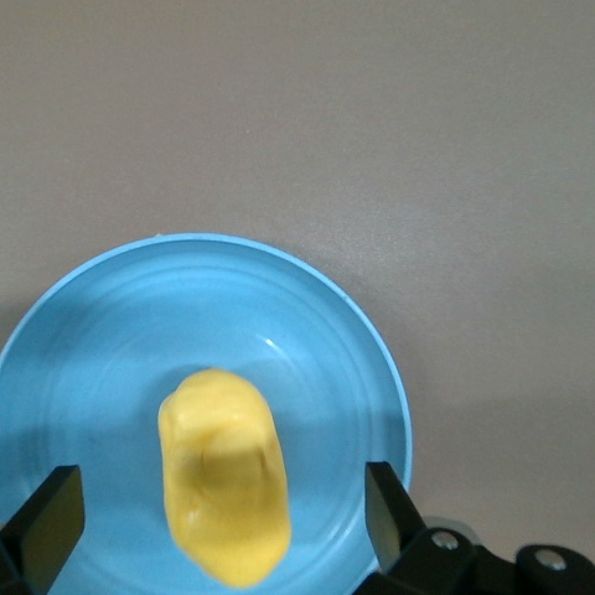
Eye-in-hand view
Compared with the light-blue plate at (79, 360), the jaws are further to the right in the image.
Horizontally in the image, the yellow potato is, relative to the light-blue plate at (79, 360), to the right.
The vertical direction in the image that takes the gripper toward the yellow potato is down.
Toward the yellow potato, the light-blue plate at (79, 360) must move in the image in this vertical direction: down.
